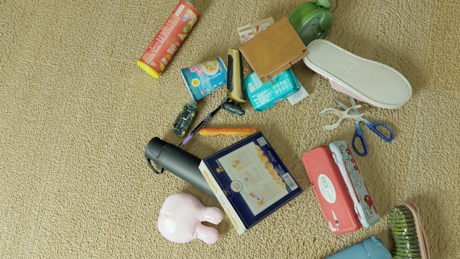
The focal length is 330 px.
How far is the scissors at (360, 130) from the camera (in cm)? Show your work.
Opposite edges: (337, 99), (360, 155)
Real size across the line of sight ≈ 14.7 cm
Apparent size = √((360 − 337)² + (155 − 99)²) = 61 px
Depth = focal length × real size / apparent size = 330 × 14.7 / 61 = 79.5 cm
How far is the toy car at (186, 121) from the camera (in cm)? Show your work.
Opposite edges: (193, 103), (176, 135)
Real size across the line of sight ≈ 9.3 cm
Apparent size = √((193 − 176)² + (135 − 103)²) = 36 px
Depth = focal length × real size / apparent size = 330 × 9.3 / 36 = 85.3 cm
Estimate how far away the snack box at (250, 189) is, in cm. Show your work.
Opposite edges: (224, 147), (271, 214)
Real size across the line of sight ≈ 18.6 cm
Apparent size = √((271 − 224)² + (214 − 147)²) = 82 px
Depth = focal length × real size / apparent size = 330 × 18.6 / 82 = 74.9 cm
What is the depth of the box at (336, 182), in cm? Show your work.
Opposite edges: (322, 145), (357, 230)
Real size across the line of sight ≈ 21.3 cm
Apparent size = √((357 − 322)² + (230 − 145)²) = 92 px
Depth = focal length × real size / apparent size = 330 × 21.3 / 92 = 76.4 cm
